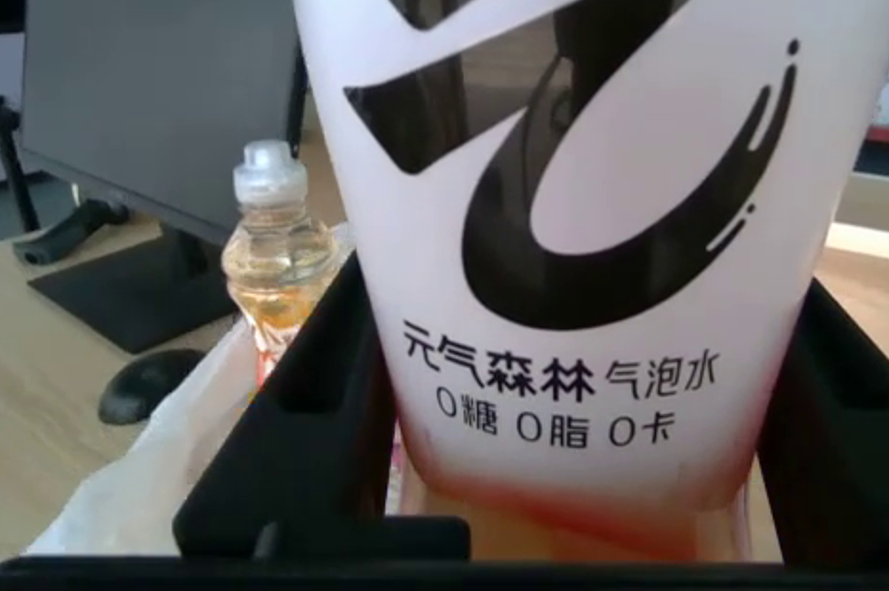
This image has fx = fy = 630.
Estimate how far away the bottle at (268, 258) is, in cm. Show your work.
Physical size ≈ 5.9 cm
Opposite edges: (225, 272), (332, 238)
Size in pixels = √((332 − 225)² + (272 − 238)²) = 112 px
Depth = focal length × physical size / size in pixels = 630 × 5.9 / 112 = 33.2 cm
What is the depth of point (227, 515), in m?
0.07
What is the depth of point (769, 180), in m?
0.06
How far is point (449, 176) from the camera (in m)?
0.06
